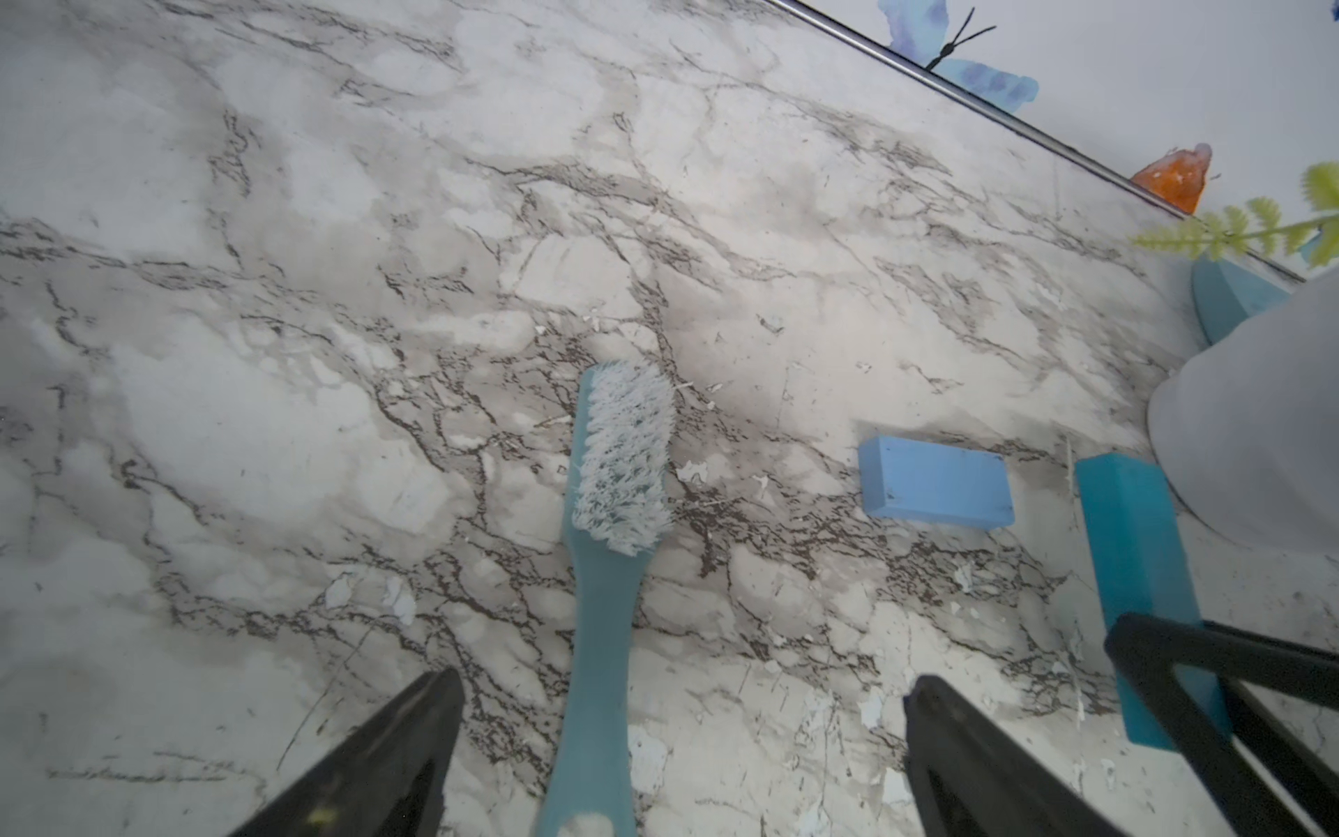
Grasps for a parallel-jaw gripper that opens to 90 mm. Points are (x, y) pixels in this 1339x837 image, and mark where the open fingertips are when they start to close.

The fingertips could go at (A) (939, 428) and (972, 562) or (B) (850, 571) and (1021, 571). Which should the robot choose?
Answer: A

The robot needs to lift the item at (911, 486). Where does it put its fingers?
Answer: [[919, 429], [935, 554]]

